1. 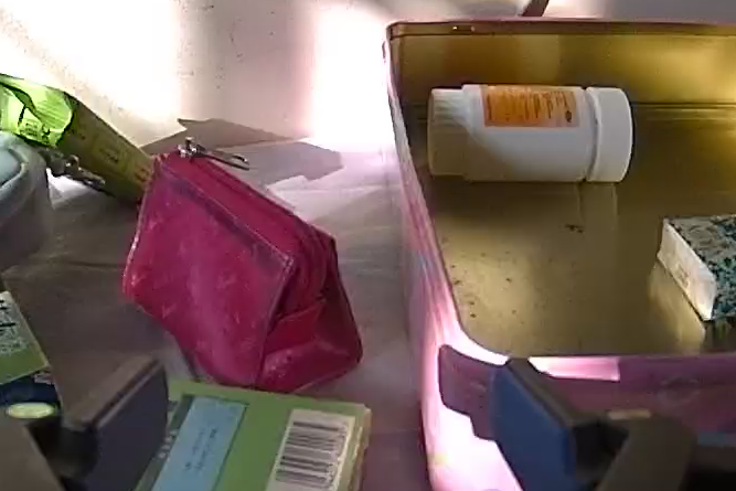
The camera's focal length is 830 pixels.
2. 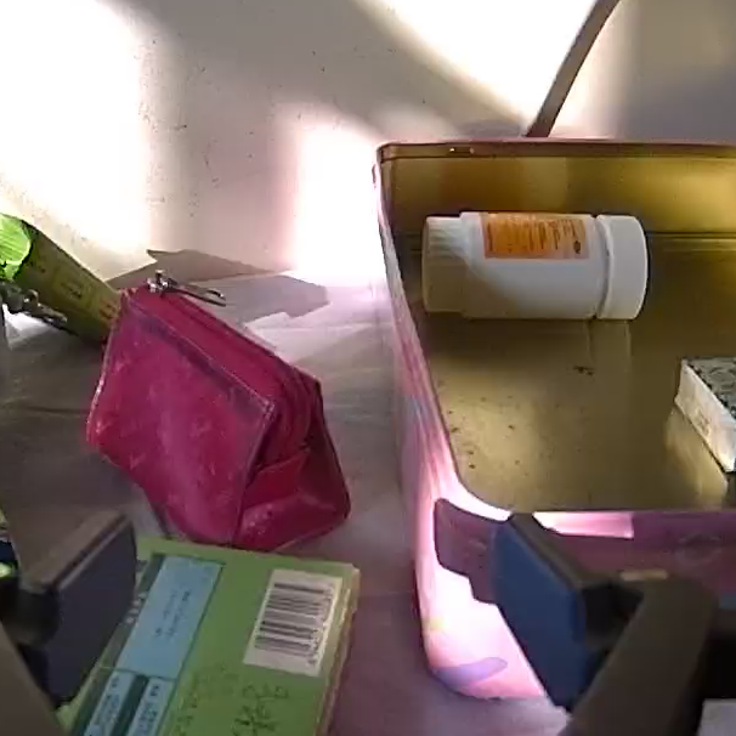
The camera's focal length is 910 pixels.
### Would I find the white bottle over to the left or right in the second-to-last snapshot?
right

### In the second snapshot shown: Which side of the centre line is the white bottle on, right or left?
right

